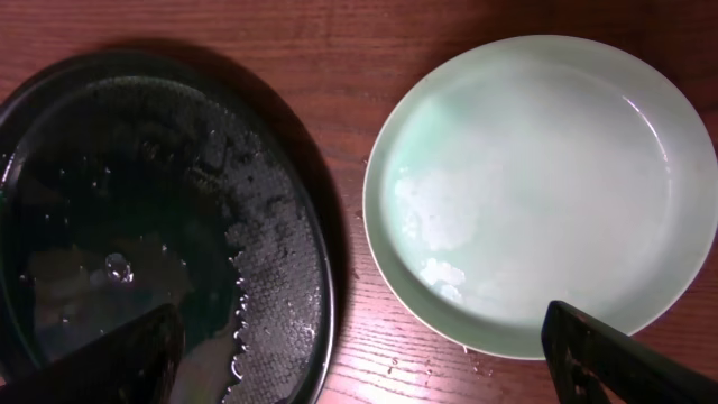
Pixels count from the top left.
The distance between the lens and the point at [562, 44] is 19.2cm.
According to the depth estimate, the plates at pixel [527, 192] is 22.7cm from the camera.
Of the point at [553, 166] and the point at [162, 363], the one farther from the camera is the point at [553, 166].
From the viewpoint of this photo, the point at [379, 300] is 26.4cm away.
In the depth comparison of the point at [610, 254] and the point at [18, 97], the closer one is the point at [610, 254].
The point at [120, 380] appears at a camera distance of 7.3cm.
